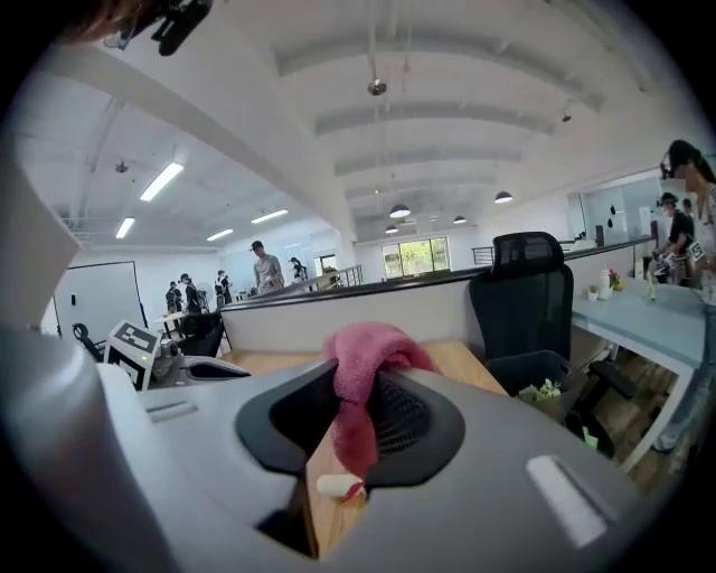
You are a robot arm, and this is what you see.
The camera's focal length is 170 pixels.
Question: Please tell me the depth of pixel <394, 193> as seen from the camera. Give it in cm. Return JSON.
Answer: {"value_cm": 502.8}

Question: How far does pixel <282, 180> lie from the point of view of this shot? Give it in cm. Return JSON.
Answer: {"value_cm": 166.2}

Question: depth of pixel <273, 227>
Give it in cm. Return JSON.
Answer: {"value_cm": 536.3}

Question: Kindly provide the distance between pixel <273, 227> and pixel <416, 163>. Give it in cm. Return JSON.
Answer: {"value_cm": 485.2}

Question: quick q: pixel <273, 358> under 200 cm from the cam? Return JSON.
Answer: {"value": true}

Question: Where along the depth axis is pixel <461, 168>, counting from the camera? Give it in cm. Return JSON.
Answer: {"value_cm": 392.8}

